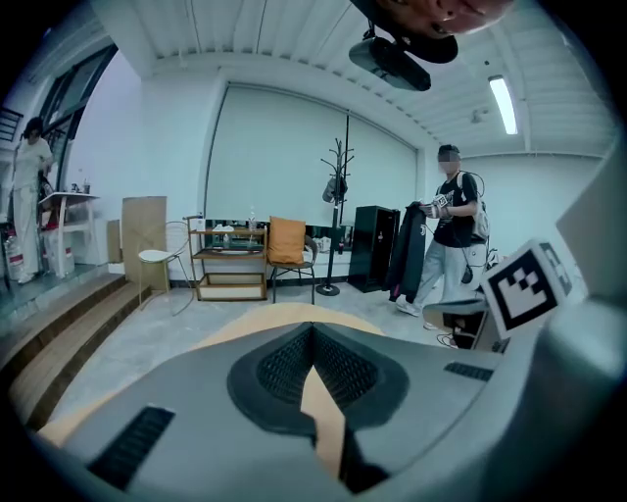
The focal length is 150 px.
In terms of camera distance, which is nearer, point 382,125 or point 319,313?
point 319,313

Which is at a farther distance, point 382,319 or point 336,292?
point 336,292

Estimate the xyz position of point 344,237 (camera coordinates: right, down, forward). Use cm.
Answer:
(46.2, -17.7, 209.3)

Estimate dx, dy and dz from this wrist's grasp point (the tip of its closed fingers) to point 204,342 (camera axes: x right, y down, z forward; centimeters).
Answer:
(-29.5, 19.4, 19.3)

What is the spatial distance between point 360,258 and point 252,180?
1622 mm

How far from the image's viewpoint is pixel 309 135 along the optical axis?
5.510ft

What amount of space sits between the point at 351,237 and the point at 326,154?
124.0 cm

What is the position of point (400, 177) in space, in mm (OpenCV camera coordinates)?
(1649, -1355, 2376)

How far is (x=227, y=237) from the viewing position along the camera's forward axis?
1.630m

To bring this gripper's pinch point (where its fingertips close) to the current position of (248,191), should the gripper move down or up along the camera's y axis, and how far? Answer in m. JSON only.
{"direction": "up", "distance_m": 0.736}

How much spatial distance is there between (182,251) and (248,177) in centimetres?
108.6

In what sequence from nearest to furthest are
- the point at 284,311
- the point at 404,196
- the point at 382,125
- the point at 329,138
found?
the point at 284,311, the point at 329,138, the point at 382,125, the point at 404,196

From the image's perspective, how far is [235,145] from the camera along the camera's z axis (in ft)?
4.634

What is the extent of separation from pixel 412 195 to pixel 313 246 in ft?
8.315

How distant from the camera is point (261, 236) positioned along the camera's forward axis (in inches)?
69.06

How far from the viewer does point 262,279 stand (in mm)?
1559

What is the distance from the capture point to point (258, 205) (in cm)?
165.4

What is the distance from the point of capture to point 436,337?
915 mm

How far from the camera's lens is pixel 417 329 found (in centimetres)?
104.3

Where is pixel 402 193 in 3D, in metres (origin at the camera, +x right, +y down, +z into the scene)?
(1.701, -1.070, 2.450)

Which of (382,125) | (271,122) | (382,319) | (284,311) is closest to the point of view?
(284,311)

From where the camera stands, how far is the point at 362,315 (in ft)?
4.240

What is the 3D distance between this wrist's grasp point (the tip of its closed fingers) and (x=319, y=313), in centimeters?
45.6

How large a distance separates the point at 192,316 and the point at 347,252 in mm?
1934

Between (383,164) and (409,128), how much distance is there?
3.119 ft

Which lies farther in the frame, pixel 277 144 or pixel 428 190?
pixel 428 190

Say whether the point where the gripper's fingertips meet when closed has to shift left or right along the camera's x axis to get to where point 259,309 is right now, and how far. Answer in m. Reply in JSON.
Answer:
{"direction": "left", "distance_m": 0.204}
